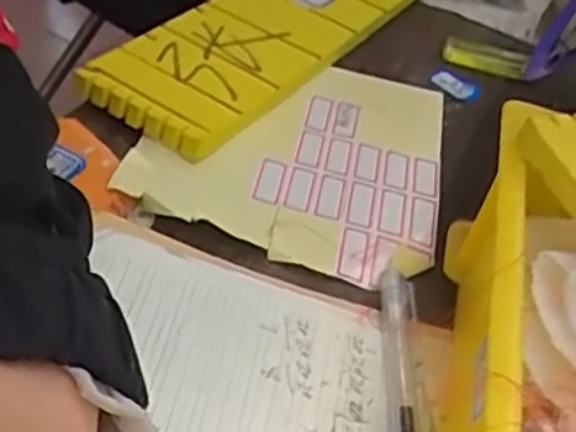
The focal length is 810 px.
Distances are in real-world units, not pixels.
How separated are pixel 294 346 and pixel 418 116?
193 mm

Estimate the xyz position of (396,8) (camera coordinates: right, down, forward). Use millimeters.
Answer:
(70, -134, 526)

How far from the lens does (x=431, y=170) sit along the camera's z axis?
0.427m

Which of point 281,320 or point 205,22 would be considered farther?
point 205,22

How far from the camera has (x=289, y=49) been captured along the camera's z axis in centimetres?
46.3

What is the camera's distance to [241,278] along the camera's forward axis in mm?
328

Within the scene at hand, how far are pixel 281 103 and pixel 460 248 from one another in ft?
0.403

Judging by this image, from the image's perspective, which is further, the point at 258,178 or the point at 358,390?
the point at 258,178

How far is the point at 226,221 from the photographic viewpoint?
0.360 m

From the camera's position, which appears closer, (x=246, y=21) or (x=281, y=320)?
(x=281, y=320)

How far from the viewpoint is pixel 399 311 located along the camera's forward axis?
33.7 centimetres

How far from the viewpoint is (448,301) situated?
1.158 ft

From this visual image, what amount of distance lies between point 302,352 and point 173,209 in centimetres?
8.8

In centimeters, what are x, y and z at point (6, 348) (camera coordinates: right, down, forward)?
(-5.6, 2.6, 15.8)

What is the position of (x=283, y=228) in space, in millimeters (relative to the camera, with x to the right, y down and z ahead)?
(-2, 6, 366)

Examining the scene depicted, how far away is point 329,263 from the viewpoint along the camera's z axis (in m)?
0.358

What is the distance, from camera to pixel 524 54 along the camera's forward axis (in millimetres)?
535

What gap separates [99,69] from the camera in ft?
1.320

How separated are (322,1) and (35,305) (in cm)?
38.9

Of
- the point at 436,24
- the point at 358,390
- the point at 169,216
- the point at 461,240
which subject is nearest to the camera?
the point at 358,390

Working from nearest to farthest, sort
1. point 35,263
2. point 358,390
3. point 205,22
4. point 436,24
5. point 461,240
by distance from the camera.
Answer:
point 35,263
point 358,390
point 461,240
point 205,22
point 436,24

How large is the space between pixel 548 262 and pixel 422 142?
0.150 meters

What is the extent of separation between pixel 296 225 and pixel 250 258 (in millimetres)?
34
